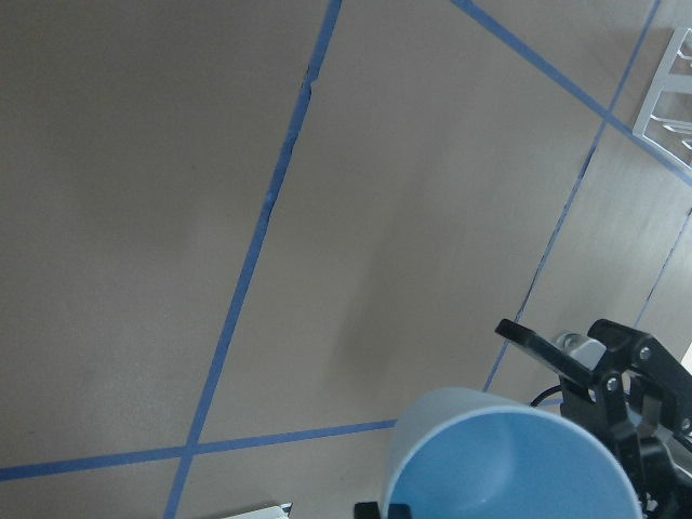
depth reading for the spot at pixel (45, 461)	13 inches
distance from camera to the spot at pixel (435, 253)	19 inches
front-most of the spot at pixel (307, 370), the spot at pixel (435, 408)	the spot at pixel (435, 408)
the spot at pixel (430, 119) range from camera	16 inches
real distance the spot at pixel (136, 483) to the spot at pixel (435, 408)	11 inches
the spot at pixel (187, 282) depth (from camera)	13 inches
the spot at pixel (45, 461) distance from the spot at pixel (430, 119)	15 inches
